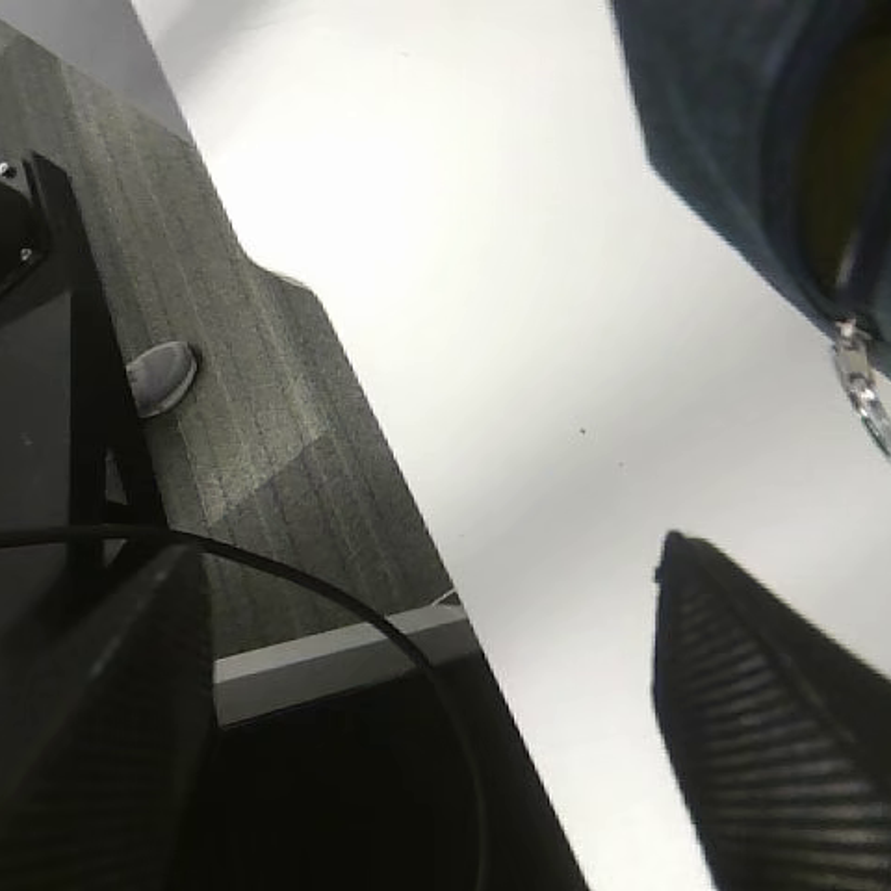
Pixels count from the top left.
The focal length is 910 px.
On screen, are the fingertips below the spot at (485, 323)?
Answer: Yes.
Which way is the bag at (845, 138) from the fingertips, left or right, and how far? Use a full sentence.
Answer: The TCP must translate sideways to align with the bag at (845, 138), by 7.7 centimetres right.
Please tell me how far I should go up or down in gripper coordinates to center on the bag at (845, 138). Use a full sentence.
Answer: For the arm to point straight at the bag at (845, 138), its up/down shift in the gripper's own frame is 4.9 centimetres up.
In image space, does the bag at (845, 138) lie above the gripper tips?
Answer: Yes.
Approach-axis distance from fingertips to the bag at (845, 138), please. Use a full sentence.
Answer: Only counting the approach direction, the bag at (845, 138) is forward of the fingertip plane by 7.1 centimetres.
